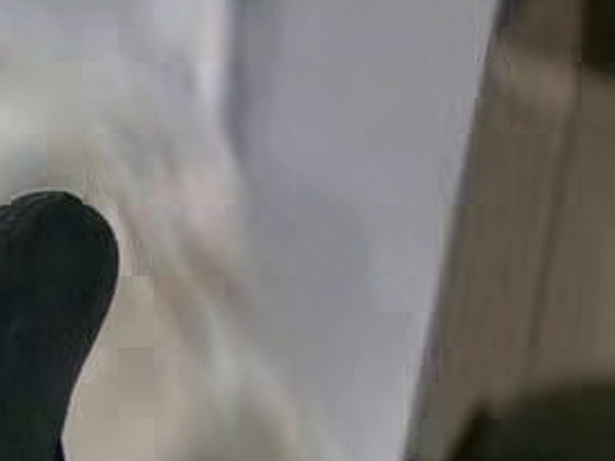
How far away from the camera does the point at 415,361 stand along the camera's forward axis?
21.9 centimetres

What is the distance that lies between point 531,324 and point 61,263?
2.678 ft

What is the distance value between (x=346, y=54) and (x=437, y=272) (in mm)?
64

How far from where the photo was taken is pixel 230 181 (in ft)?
0.73

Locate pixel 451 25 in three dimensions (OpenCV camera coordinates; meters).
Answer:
(0.041, -0.058, 0.257)

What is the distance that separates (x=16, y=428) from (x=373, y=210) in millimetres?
159

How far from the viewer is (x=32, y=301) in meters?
0.08

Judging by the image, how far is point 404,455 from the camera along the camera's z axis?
21.0cm

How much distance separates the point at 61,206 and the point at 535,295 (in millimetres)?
817

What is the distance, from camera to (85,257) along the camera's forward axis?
101 millimetres

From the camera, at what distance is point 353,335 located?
0.22 m

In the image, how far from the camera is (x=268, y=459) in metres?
0.19

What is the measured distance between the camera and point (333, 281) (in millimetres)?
221

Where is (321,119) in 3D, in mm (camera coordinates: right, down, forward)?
(4, -29, 236)

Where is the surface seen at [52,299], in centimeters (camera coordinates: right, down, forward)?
(-2.5, 0.7, 8.9)

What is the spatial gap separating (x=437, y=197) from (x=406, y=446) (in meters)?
0.06

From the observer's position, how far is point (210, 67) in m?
0.23
